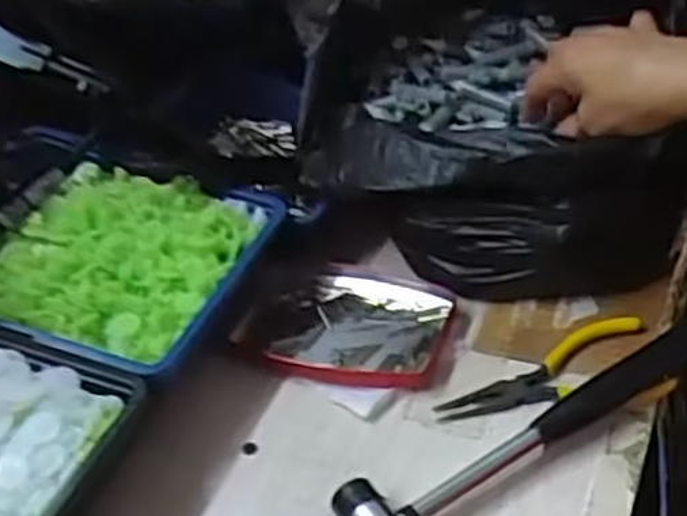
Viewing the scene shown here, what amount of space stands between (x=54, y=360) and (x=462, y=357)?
0.672 ft

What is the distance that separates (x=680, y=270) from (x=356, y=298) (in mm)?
193

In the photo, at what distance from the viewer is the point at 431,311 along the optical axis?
0.511 m

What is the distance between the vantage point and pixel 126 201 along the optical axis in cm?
51.0

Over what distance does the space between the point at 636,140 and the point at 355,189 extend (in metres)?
0.158

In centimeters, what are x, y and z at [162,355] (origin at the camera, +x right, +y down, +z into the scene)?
(-8.7, 5.0, 44.9)

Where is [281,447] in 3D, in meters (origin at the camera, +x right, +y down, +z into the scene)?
(-0.031, 0.100, 0.454)

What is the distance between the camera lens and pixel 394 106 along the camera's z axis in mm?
565

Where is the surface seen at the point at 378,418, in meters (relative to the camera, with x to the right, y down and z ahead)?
(0.019, 0.086, 0.457)

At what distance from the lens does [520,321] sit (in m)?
0.497

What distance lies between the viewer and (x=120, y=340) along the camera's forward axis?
463 mm

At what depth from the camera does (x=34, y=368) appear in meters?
0.433

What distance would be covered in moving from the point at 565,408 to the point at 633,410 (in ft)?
0.140

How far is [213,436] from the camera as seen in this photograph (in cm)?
46.4

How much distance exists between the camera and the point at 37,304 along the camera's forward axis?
466mm

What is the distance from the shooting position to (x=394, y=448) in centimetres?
44.3

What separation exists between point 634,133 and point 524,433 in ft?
0.573

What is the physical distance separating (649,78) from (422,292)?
182 mm
